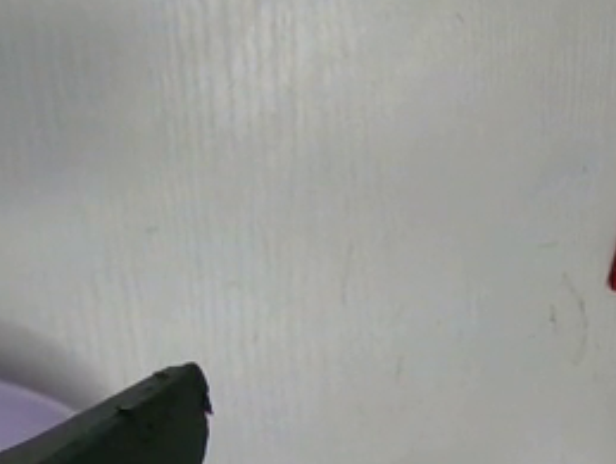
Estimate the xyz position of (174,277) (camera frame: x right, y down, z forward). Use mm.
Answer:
(-47, 17, 351)

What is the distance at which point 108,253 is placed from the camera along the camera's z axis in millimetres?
341

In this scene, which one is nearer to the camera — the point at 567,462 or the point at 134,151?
the point at 134,151

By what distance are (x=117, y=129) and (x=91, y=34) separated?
3.2 centimetres

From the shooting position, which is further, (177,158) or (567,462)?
(567,462)

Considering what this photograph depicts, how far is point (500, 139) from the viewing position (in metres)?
0.38

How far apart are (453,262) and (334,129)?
0.08 m

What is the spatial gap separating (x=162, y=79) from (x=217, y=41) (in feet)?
0.07

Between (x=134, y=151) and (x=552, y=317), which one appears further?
(x=552, y=317)

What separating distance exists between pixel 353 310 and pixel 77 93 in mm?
132

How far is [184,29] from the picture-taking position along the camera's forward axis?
32.9 cm

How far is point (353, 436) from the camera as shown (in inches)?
15.60

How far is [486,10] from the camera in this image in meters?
0.36

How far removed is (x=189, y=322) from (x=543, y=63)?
0.571 ft

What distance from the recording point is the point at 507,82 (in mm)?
374

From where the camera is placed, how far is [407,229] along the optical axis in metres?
0.38

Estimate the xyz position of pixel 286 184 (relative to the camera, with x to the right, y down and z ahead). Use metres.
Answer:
(-0.007, -0.017, 0.355)

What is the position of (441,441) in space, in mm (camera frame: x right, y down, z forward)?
(59, 94, 413)

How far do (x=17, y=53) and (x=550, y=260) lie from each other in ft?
0.74

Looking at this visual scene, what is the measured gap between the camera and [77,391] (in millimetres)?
351

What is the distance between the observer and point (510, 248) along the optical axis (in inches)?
15.62
